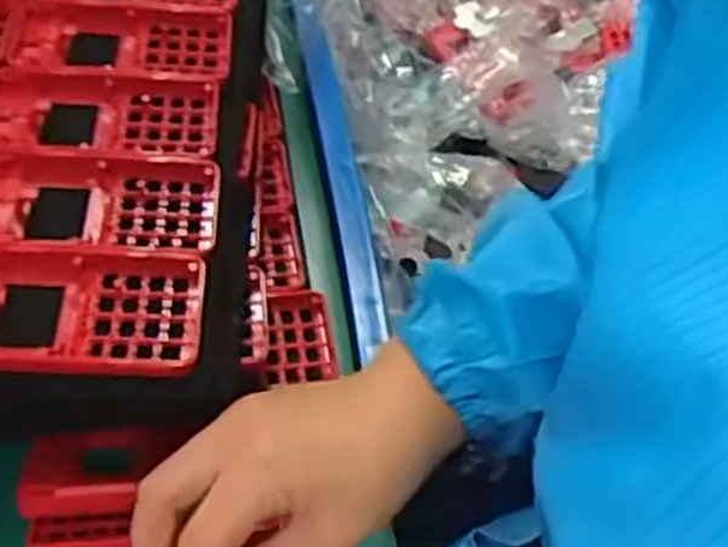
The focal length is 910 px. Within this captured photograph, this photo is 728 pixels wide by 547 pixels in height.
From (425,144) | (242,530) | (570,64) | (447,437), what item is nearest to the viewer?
(242,530)

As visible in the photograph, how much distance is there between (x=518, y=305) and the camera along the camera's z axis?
0.36 metres

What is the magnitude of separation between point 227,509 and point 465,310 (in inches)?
4.81

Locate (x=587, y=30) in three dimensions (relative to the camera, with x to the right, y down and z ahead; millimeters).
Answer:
(211, -230, 871)

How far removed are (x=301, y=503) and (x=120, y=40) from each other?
325mm

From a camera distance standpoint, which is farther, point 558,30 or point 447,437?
point 558,30

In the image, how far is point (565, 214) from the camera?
385 millimetres

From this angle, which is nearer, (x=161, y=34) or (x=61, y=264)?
(x=61, y=264)

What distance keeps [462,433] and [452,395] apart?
0.02 meters

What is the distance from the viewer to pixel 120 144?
1.580ft

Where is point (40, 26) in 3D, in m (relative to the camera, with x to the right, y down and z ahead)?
(-0.190, -0.145, 0.533)

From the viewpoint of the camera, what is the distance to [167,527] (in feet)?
1.16

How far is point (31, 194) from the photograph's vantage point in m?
0.45

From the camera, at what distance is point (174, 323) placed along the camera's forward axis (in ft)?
1.40

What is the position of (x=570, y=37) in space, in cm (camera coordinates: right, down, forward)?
(19.3, -22.1, 86.2)

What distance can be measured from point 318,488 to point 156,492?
6.2cm

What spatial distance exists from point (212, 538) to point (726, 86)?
0.23 metres

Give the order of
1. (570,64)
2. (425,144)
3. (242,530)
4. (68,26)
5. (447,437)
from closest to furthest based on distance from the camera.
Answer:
(242,530) → (447,437) → (68,26) → (425,144) → (570,64)

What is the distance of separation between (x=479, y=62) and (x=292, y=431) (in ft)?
1.53

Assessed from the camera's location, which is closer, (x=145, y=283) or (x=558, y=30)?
(x=145, y=283)

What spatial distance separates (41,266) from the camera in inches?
16.98

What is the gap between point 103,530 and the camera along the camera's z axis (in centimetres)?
46.5

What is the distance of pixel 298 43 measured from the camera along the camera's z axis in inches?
26.41
